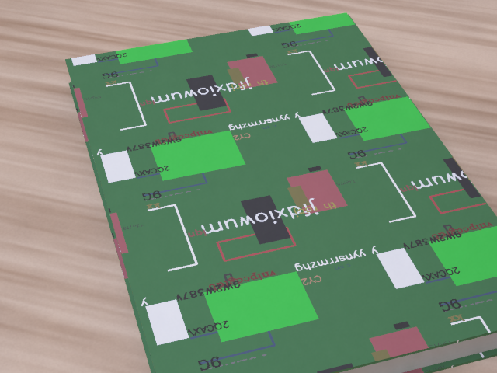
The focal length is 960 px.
Could you check which is nearer to the camera, the spot at [449, 274] or the spot at [297, 123]? Answer: The spot at [449, 274], by the look of it.
Is the spot at [160, 206] nearer to the camera than the spot at [262, 46], or the other way round? Answer: I'd say the spot at [160, 206].
Checking: how far is the spot at [38, 33] from my camera right now? No need to be exact. Answer: About 43 cm.
